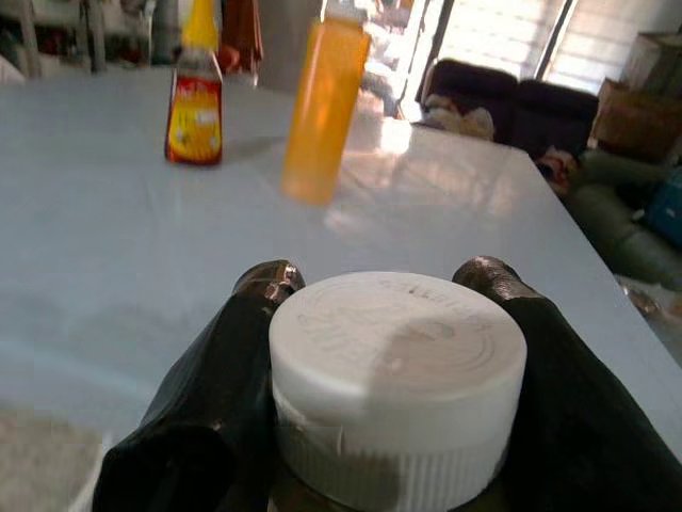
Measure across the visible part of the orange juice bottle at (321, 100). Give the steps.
Real size ≈ 5.1 cm
Edges: (297, 94), (353, 108)
Apparent size = √((353 - 297)² + (108 - 94)²) = 58 px
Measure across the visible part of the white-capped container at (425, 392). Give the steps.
Real size ≈ 3.3 cm
Edges: (274, 392), (518, 392)
Apparent size = 518 - 274 = 244 px
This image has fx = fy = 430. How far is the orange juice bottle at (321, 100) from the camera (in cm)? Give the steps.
Depth = focal length · real size / apparent size = 430 · 5.1 / 58 = 37.8 cm
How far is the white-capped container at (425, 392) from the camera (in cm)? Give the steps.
Depth = focal length · real size / apparent size = 430 · 3.3 / 244 = 5.8 cm
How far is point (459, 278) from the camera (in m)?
0.10
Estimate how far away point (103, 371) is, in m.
0.19
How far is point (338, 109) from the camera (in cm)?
37.9
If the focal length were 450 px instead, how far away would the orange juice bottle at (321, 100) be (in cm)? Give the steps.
Depth = focal length · real size / apparent size = 450 · 5.1 / 58 = 39.6 cm
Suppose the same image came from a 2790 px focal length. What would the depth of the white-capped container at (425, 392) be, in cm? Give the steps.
Depth = focal length · real size / apparent size = 2790 · 3.3 / 244 = 37.7 cm
